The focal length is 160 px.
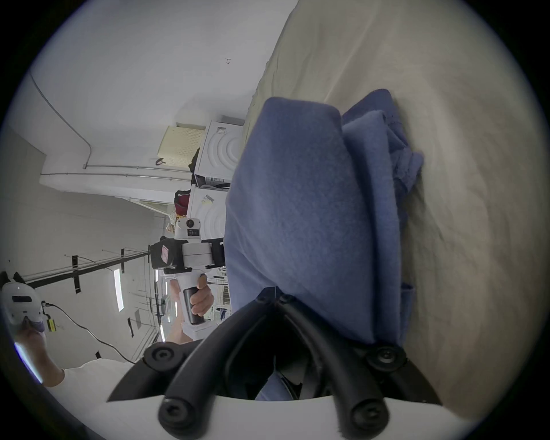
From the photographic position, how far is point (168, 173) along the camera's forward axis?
6.004ft

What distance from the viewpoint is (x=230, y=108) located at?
4.015 ft

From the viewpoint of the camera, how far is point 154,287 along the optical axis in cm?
551.7

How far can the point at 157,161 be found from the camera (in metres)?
1.340

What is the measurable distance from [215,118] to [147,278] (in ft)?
24.197

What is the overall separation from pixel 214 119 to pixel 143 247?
678.2 centimetres

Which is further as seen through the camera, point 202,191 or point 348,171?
point 202,191

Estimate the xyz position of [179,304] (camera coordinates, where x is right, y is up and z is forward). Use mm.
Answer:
(-195, -170, 264)

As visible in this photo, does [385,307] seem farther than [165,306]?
No

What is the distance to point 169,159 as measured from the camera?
4.468 ft

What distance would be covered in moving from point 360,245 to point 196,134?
1.811 m

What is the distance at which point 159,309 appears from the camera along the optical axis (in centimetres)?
554.1

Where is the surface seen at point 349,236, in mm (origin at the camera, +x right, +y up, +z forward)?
(32, -7, 66)

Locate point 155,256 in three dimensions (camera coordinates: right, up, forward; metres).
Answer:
(-0.179, -0.055, 0.198)

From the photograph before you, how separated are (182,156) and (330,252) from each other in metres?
1.688

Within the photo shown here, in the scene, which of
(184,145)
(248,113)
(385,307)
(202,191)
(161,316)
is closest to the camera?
(385,307)

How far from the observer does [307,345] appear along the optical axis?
57 millimetres

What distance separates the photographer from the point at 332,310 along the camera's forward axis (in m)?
0.067

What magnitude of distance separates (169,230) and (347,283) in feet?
5.157

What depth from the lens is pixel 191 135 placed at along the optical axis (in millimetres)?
1379

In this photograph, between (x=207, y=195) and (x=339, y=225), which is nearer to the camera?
(x=339, y=225)

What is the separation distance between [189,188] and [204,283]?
6.556 feet

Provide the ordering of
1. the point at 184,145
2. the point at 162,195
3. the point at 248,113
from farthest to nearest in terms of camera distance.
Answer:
the point at 162,195 → the point at 184,145 → the point at 248,113
